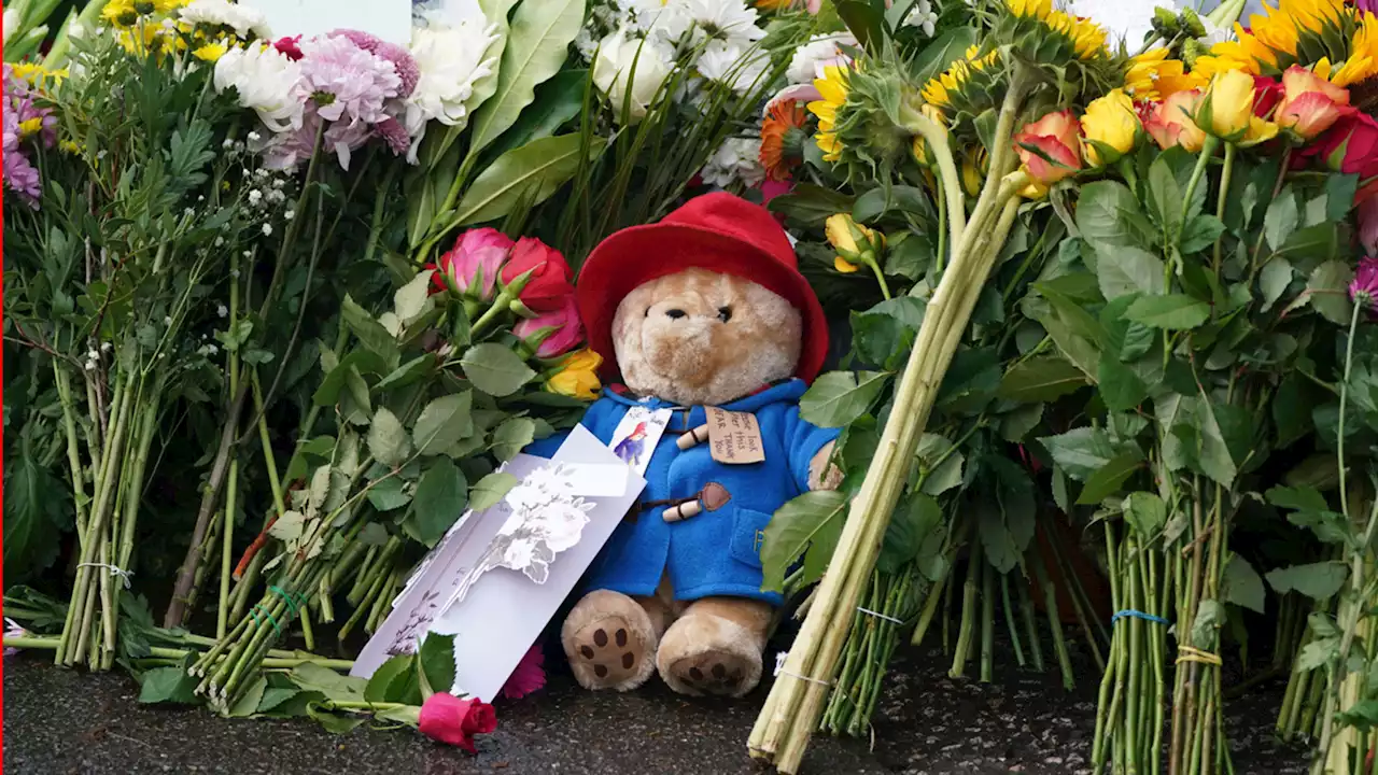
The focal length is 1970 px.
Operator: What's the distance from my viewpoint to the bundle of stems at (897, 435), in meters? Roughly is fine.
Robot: I'd estimate 1.17 m.
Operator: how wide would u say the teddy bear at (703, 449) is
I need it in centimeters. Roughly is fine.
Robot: It's about 21 cm across.
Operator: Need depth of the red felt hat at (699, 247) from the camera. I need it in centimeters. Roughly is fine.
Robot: It's roughly 137 cm from the lens.
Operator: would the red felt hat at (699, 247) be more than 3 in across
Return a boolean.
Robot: True
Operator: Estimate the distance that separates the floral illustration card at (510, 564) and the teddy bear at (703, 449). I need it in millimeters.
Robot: They're about 162 mm apart.
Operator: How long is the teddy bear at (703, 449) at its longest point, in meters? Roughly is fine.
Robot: around 0.34 m
